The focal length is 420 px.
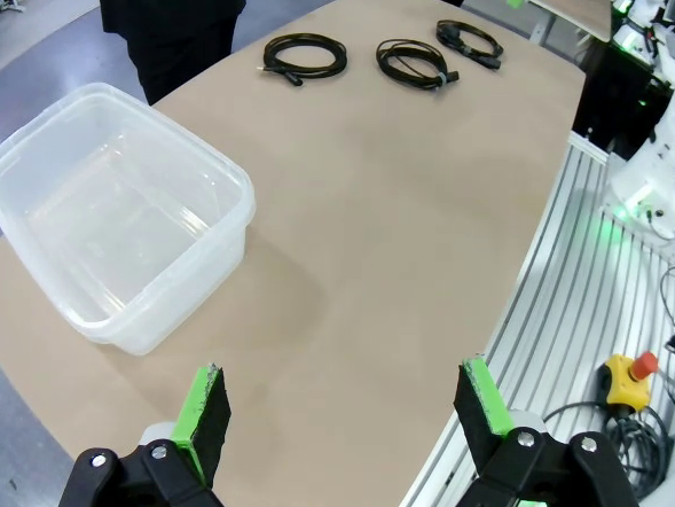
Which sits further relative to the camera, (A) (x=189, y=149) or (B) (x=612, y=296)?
(B) (x=612, y=296)

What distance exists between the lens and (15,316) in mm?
390

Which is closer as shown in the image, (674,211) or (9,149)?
(9,149)

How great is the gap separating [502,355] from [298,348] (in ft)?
1.131

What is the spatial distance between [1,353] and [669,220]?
122.7 cm

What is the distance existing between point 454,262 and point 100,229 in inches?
17.33

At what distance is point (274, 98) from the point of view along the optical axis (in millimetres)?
627

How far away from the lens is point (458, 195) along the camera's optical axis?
1.811 ft

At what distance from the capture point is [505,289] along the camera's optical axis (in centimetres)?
47.9

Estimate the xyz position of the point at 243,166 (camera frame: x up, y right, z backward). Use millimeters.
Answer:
(117, -126, -541)

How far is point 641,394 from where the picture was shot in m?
0.492

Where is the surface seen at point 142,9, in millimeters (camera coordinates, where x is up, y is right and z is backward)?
(466, -370, -634)

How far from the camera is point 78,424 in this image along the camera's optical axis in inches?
13.35

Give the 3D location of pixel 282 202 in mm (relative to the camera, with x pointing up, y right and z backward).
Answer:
(64, -69, -513)

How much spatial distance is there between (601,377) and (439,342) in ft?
1.193

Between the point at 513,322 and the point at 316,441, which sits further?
the point at 513,322

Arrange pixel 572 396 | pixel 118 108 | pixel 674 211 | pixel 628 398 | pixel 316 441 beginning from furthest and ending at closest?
pixel 674 211
pixel 572 396
pixel 628 398
pixel 118 108
pixel 316 441

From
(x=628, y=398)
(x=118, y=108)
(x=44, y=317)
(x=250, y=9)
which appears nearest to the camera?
(x=44, y=317)

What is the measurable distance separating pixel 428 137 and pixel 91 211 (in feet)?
1.618

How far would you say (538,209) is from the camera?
0.560 m

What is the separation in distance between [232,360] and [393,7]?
877 mm

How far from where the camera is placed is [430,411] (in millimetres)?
391

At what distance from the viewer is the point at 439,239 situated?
0.508 metres
